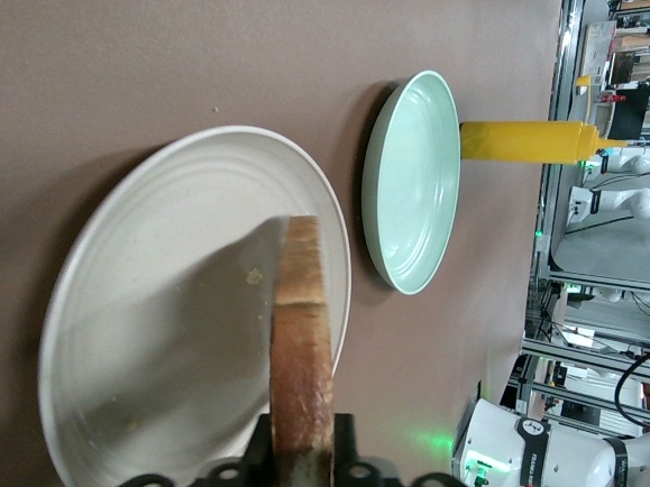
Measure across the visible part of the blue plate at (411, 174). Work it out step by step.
True size ≈ 19.4 cm
Opposite edges: (403, 292), (418, 74)
Size in pixels = √((418 - 403)² + (292 - 74)²) = 219 px
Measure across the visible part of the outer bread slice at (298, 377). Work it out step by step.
True size ≈ 1.9 cm
Opposite edges: (271, 377), (331, 377)
Size in pixels = 331 - 271 = 60 px
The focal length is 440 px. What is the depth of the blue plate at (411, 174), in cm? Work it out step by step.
Distance from the camera = focal length · true size / size in pixels = 440 · 19.4 / 219 = 39.0 cm
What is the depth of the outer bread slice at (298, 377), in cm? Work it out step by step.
Distance from the camera = focal length · true size / size in pixels = 440 · 1.9 / 60 = 13.9 cm
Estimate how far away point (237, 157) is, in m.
0.22
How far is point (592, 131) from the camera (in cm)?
45.8
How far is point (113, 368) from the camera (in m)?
0.18
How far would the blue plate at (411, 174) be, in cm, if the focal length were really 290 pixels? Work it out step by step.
Distance from the camera = focal length · true size / size in pixels = 290 · 19.4 / 219 = 25.7 cm
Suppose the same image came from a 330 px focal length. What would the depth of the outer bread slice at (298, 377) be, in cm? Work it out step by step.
Distance from the camera = focal length · true size / size in pixels = 330 · 1.9 / 60 = 10.4 cm
